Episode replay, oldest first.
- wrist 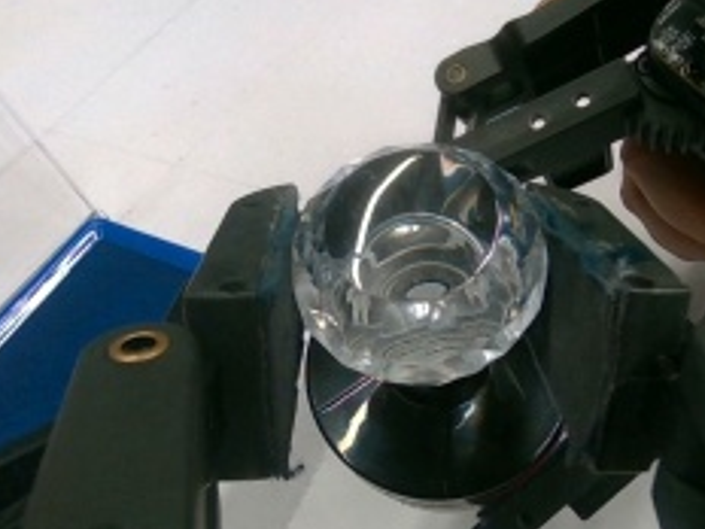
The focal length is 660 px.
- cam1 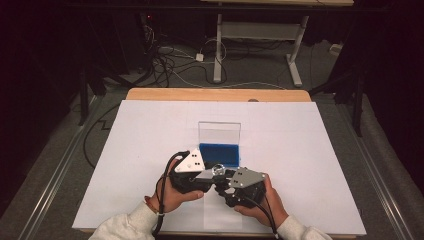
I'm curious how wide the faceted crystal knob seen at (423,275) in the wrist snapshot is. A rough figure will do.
Close to 36 millimetres.
